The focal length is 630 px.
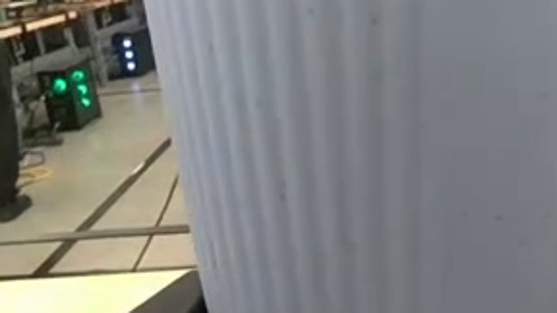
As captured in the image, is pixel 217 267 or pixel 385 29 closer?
pixel 385 29

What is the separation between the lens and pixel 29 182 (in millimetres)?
3866

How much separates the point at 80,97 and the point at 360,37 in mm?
5131

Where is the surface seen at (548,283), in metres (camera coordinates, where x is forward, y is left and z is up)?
(0.073, -0.033, -0.015)

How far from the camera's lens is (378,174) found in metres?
0.07

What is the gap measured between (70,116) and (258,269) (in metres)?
5.09

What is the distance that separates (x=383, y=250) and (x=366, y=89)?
18 millimetres

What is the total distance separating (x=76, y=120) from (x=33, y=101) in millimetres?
321

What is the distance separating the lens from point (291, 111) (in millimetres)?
65

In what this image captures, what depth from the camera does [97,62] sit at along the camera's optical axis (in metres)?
5.66

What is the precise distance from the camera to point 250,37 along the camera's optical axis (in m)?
0.06

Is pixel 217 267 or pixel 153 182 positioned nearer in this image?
pixel 217 267

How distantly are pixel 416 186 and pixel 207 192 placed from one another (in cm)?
2.7

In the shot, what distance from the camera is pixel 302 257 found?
7.1 centimetres

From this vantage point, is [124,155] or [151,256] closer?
[151,256]

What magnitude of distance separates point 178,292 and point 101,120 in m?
5.25

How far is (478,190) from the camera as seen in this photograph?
2.56 inches

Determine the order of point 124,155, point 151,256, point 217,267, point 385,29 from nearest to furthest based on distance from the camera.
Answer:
point 385,29 → point 217,267 → point 151,256 → point 124,155

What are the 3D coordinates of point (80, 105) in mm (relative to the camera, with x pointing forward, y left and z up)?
(4930, 1488, 381)

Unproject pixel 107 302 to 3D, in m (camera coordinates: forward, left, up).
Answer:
(0.415, 0.111, -0.096)

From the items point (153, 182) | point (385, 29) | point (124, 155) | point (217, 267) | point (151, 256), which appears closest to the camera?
point (385, 29)

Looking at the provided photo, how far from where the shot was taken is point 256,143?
6.9cm

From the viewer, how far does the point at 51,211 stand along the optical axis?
11.033 feet
